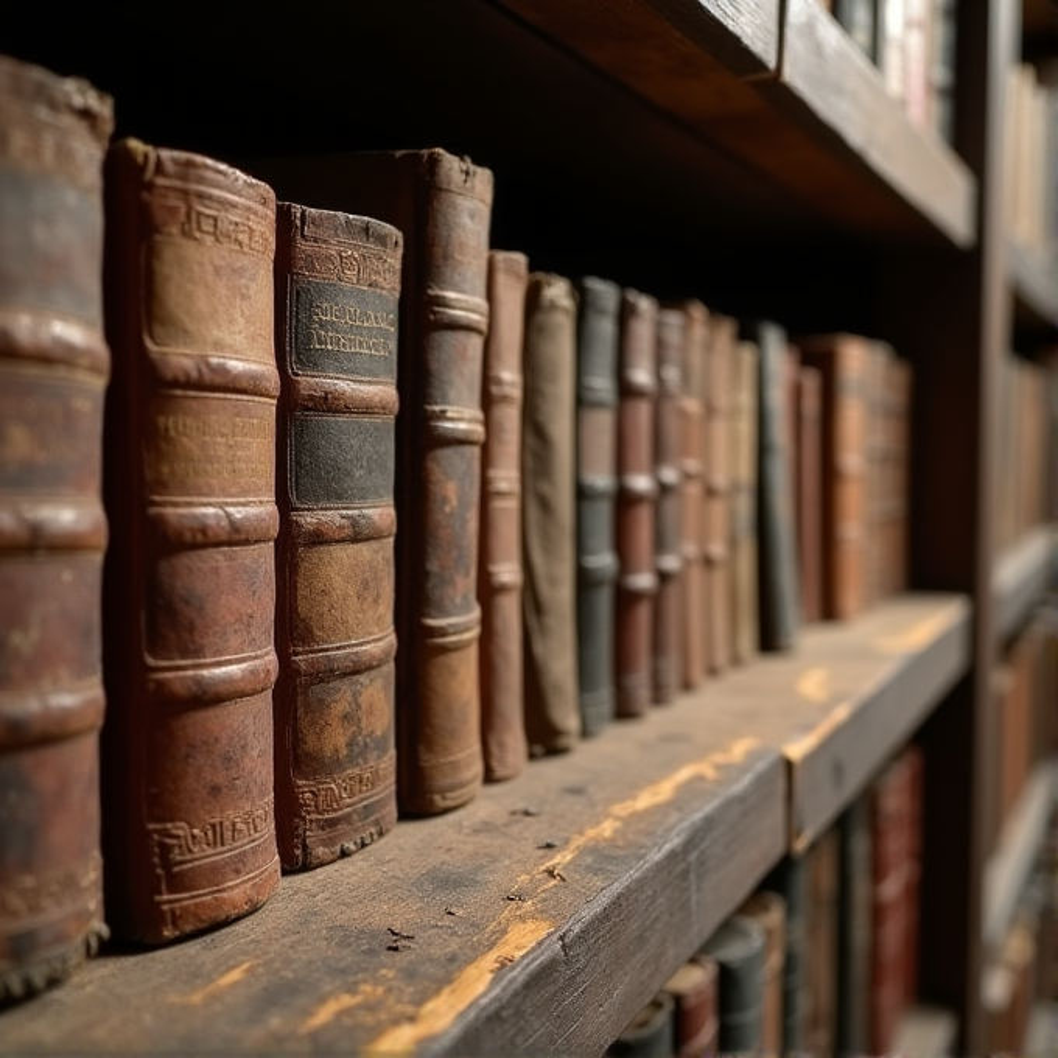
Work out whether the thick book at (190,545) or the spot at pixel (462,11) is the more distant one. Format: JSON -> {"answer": "spot at pixel (462,11)"}
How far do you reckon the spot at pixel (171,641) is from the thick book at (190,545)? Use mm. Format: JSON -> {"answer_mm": 30}
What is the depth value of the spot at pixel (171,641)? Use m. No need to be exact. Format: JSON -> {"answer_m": 0.53}
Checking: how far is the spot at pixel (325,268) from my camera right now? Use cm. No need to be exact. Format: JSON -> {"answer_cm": 57}
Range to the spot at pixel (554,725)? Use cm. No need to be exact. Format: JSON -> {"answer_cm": 68}
